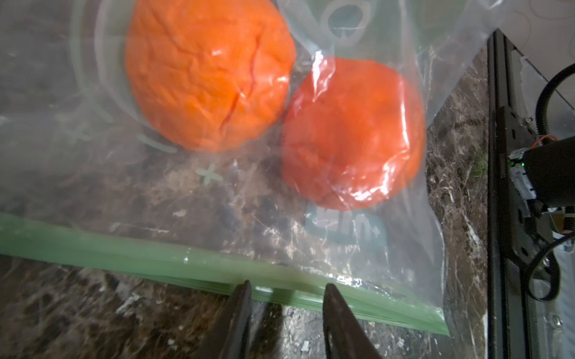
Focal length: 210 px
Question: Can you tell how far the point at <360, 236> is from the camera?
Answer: 5.6 inches

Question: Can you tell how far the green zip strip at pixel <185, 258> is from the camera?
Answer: 3.9 inches

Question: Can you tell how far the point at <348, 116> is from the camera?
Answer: 3.7 inches

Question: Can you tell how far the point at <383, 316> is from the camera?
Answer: 5.2 inches

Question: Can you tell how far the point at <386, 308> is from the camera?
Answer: 5.3 inches

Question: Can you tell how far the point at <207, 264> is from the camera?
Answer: 4.0 inches

